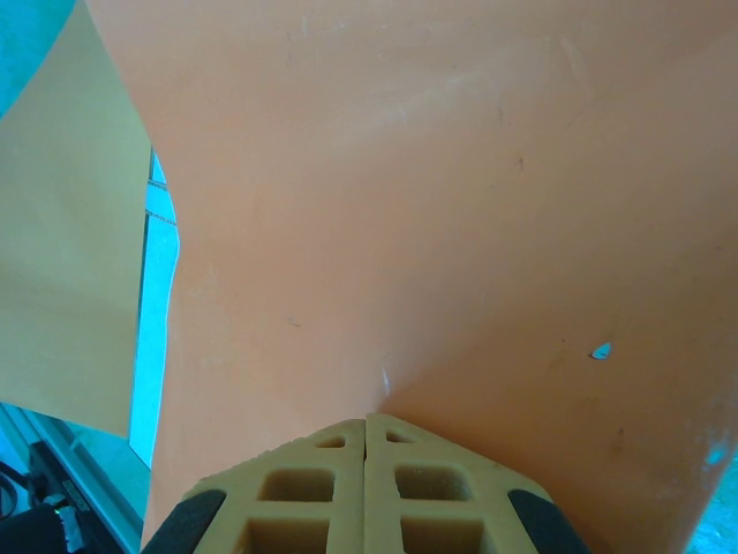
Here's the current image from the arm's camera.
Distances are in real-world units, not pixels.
What's the as-the-crow-flies distance from pixel [288, 508] to pixel [509, 517]? Tell me briefly. -> approx 2.9 centimetres
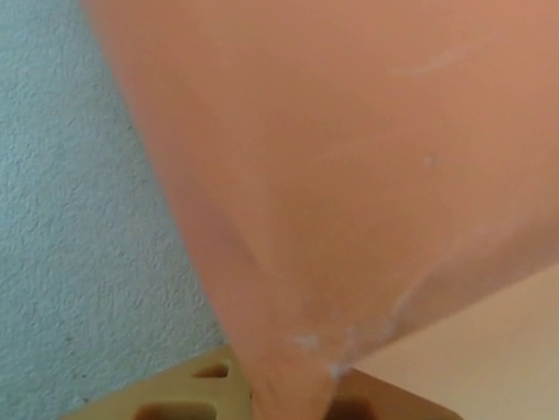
What's the as-the-crow-flies distance from pixel [139, 325] to pixel [255, 353]? Tell me briefly. -> approx 2.4 centimetres
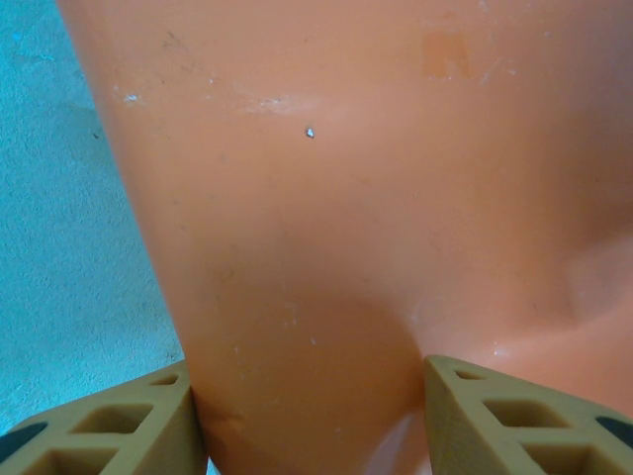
What's the as-the-crow-flies distance from pixel [349, 272] to pixel [218, 261]? Tell me briefly. -> approx 2.7 centimetres
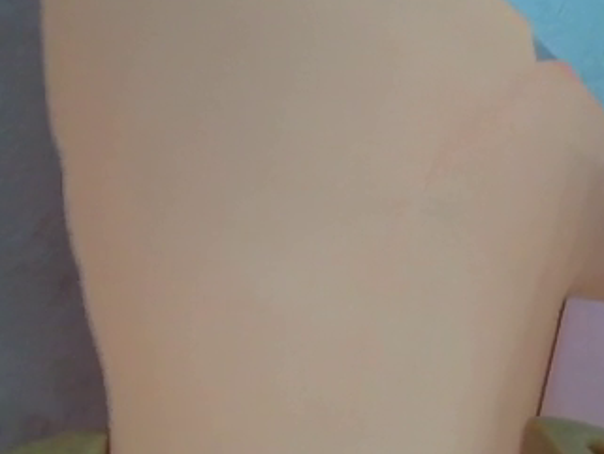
What's the as-the-crow-flies distance from pixel [584, 46] to pixel [305, 373]? Tell me briefly. -> approx 16.4 centimetres
